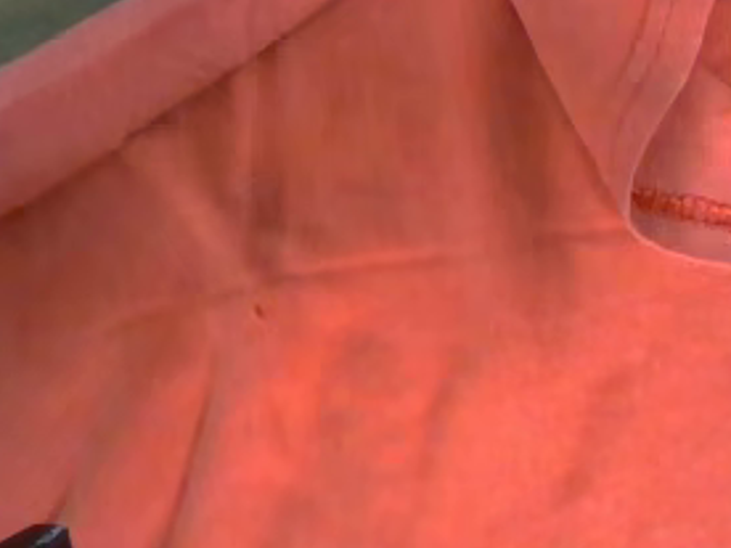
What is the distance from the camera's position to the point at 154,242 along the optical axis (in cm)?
23.7

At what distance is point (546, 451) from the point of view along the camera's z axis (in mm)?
193

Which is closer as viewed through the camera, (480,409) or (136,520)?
(480,409)

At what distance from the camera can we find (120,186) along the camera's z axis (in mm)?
243

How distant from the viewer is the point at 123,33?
23.0 centimetres

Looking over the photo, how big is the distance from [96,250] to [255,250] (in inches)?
1.98

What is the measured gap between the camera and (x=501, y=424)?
0.197m

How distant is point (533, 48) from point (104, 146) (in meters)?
0.120

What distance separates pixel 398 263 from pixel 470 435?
4.4 centimetres

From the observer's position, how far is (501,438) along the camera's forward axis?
0.647 feet

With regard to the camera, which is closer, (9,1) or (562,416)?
(562,416)

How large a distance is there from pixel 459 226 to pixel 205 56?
0.266ft

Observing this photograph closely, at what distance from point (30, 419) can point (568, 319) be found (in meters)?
0.157

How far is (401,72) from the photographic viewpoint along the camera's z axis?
0.210 metres

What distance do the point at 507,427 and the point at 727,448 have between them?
0.049 meters

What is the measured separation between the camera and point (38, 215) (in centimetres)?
25.6

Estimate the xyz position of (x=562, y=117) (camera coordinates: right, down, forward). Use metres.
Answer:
(0.045, -0.036, 0.192)

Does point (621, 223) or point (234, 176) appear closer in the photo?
point (621, 223)

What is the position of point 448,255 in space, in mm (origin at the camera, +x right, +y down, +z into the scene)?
(20, -4, 204)

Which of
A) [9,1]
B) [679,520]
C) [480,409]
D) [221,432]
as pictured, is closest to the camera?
[679,520]

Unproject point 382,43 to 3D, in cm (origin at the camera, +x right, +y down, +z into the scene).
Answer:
(0.5, -5.7, 21.2)

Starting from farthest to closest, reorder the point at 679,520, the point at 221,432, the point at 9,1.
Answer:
the point at 9,1
the point at 221,432
the point at 679,520

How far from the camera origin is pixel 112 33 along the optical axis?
231 millimetres
